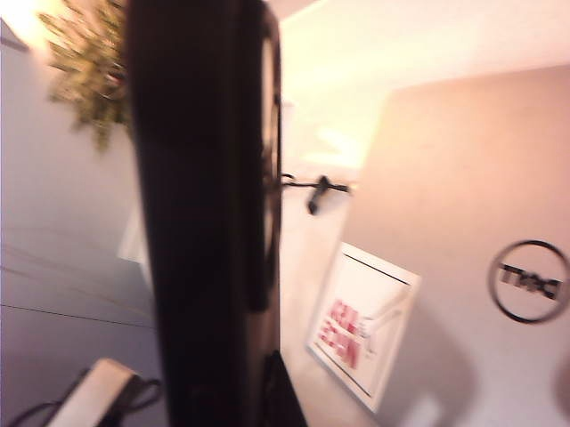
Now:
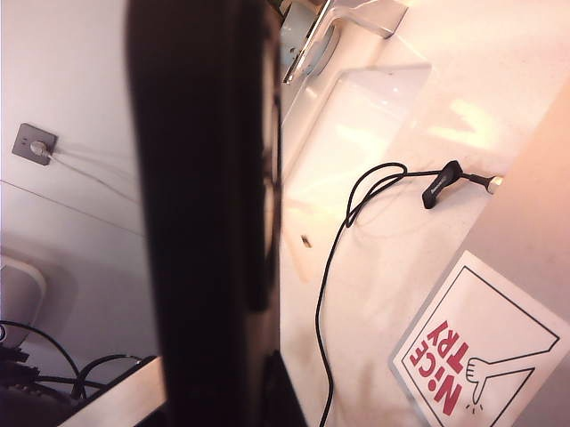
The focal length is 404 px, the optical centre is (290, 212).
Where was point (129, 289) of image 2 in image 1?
[26, 370]
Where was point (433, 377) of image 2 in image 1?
moved
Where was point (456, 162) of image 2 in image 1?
[324, 176]
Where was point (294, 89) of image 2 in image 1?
hidden
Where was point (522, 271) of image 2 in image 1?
[381, 247]
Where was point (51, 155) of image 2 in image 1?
out of view
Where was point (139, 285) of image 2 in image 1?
[36, 363]
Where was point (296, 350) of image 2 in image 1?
hidden
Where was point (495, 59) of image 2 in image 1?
[337, 92]
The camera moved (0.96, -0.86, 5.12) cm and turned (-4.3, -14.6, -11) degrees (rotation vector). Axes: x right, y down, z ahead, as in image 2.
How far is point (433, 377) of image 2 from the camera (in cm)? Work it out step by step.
Match in image 1: it moved, so can't triangulate
Depth by eye ≈ 8.8 cm
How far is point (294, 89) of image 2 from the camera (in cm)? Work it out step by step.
Match in image 1: hidden, so can't triangulate
Depth by eye ≈ 111.4 cm
